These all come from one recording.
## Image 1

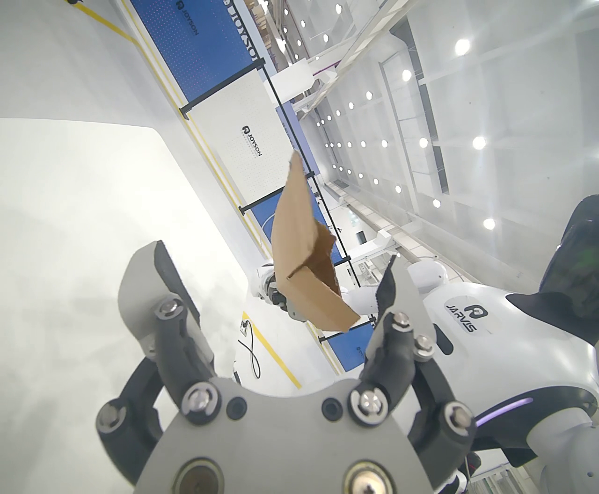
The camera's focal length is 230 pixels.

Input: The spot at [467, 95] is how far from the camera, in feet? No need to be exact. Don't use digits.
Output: Twelve feet.
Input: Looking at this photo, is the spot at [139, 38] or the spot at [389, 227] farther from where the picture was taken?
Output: The spot at [389, 227].
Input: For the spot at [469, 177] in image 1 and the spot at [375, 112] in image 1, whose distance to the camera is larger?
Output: The spot at [375, 112] in image 1.
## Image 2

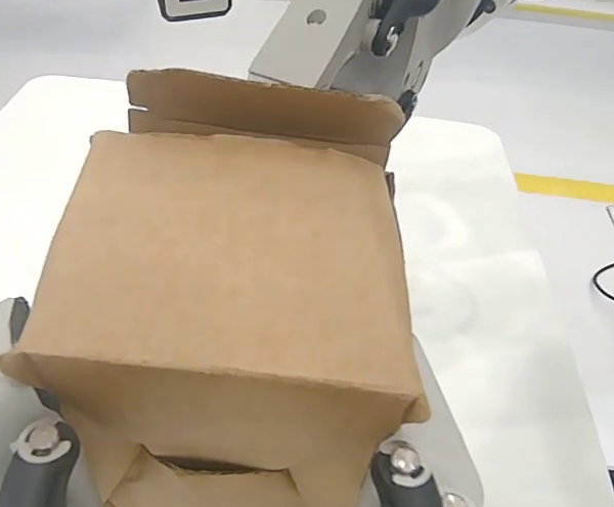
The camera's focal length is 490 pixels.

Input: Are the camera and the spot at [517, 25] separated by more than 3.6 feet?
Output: Yes.
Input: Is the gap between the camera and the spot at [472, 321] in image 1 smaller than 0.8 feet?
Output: No.
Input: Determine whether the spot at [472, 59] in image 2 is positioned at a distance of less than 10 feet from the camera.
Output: Yes.
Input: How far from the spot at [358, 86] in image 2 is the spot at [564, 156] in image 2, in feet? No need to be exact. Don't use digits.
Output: Six feet.
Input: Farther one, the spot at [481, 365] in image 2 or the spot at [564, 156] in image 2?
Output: The spot at [564, 156] in image 2.
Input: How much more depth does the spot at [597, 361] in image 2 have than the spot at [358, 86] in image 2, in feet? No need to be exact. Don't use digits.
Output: Three feet.
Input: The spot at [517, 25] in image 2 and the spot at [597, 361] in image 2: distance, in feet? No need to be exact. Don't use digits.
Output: Seven feet.
